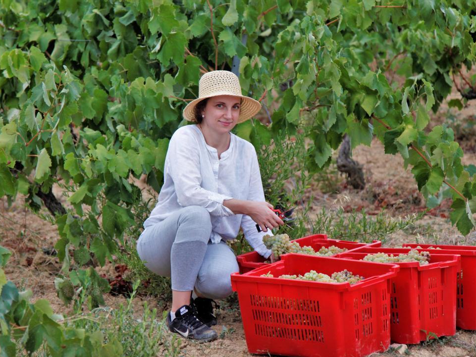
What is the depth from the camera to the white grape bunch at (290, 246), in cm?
624.3
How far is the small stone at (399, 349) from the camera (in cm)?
567.9
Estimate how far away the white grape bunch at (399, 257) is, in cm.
586.8
